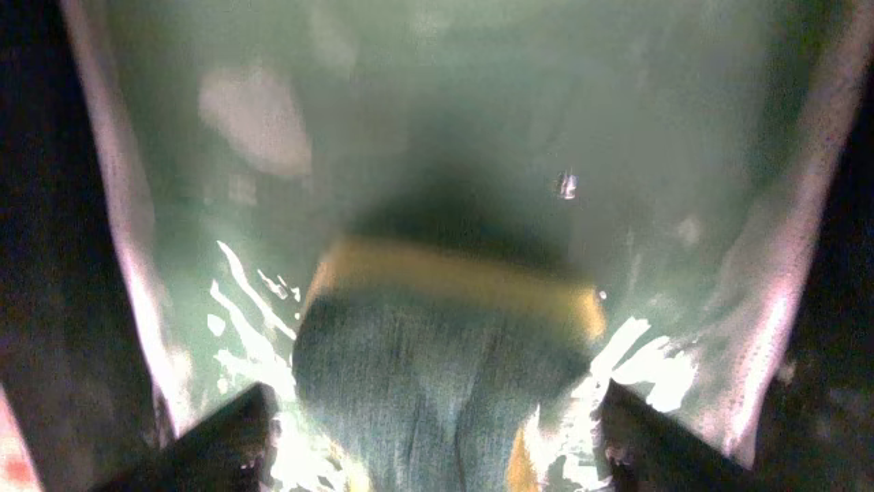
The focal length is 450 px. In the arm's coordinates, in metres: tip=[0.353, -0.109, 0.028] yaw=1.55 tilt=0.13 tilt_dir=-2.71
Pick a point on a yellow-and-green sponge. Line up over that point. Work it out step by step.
Yellow-and-green sponge: pixel (437, 342)
Spot straight below the gripper: (438, 389)
Offset right in the image ≈ -0.001 m
Offset up in the image ≈ 0.010 m
Image right, in the arm's axes = (cos(yaw), sin(yaw)) = (cos(1.55), sin(1.55)) = (0.021, 1.000)
Image up, in the arm's axes = (-sin(yaw), cos(yaw)) = (-1.000, 0.021)
Move = offset right * image right + offset up * image up = -0.001 * (0.021, 1.000) + 0.010 * (-1.000, 0.021) = (-0.010, -0.001) m
New position = tip + move = (0.353, -0.109) + (-0.010, -0.001) = (0.343, -0.110) m
Distance to move = sqrt((-0.010)^2 + (-0.001)^2) = 0.010 m
Already lined up (within 0.02 m)? 0.010 < 0.02, so yes
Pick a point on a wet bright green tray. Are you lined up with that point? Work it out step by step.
Wet bright green tray: pixel (451, 108)
Spot straight below the gripper: (438, 389)
Offset right in the image ≈ 0.001 m
Offset up in the image ≈ 0.059 m
Image right, in the arm's axes = (cos(yaw), sin(yaw)) = (cos(1.55), sin(1.55)) = (0.021, 1.000)
Image up, in the arm's axes = (-sin(yaw), cos(yaw)) = (-1.000, 0.021)
Move = offset right * image right + offset up * image up = 0.001 * (0.021, 1.000) + 0.059 * (-1.000, 0.021) = (-0.059, 0.002) m
New position = tip + move = (0.353, -0.109) + (-0.059, 0.002) = (0.294, -0.107) m
Distance to move = sqrt((-0.059)^2 + 0.002^2) = 0.059 m
Lined up (within 0.02 m)? 0.059 >= 0.02, so no
